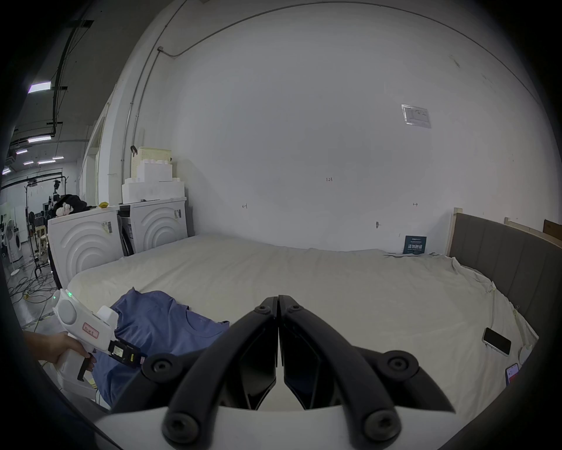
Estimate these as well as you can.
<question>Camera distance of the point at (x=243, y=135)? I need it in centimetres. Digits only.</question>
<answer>117.9</answer>
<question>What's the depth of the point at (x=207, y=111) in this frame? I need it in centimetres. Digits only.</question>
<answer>125.0</answer>
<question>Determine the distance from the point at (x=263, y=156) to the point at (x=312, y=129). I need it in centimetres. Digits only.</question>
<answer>40.6</answer>
